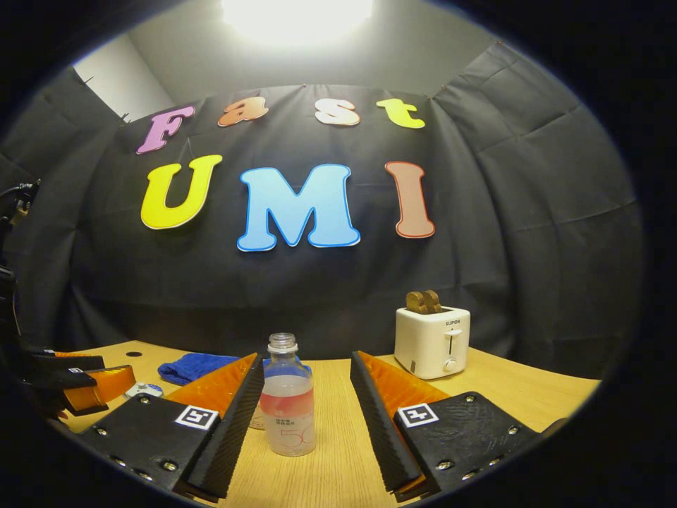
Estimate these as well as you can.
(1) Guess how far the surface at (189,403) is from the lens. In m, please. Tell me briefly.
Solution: The surface at (189,403) lies at roughly 0.059 metres from the camera.
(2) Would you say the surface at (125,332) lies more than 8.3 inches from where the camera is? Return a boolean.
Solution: true
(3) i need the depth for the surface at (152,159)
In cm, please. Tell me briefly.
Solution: The depth of the surface at (152,159) is 64.7 centimetres.
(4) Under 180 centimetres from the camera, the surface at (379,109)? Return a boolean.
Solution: true
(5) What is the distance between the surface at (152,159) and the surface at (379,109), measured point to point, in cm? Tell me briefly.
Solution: The 3D distance between the surface at (152,159) and the surface at (379,109) comes to 104.0 centimetres.
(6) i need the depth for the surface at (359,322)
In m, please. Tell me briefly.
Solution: The depth of the surface at (359,322) is 0.610 metres.
